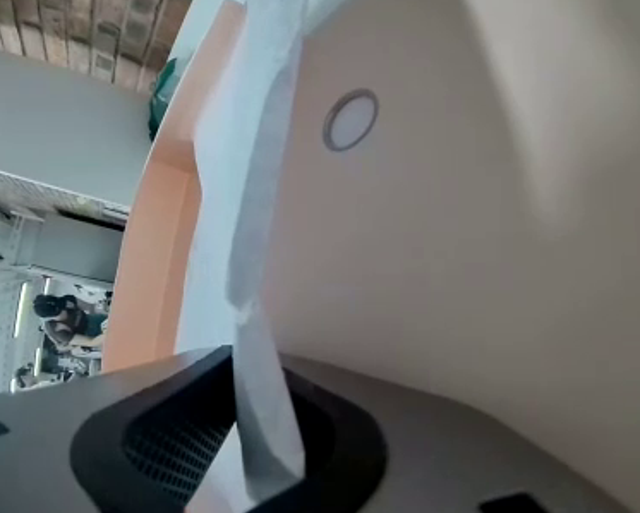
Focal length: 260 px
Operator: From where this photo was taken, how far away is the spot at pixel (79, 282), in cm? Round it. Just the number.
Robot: 168
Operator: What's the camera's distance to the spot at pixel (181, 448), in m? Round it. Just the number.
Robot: 0.07
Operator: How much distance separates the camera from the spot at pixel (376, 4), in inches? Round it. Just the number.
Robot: 4
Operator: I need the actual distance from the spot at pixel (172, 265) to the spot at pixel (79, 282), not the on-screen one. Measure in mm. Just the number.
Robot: 2455
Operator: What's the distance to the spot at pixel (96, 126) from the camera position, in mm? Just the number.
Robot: 311
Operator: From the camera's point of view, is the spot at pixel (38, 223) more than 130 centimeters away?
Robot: Yes.
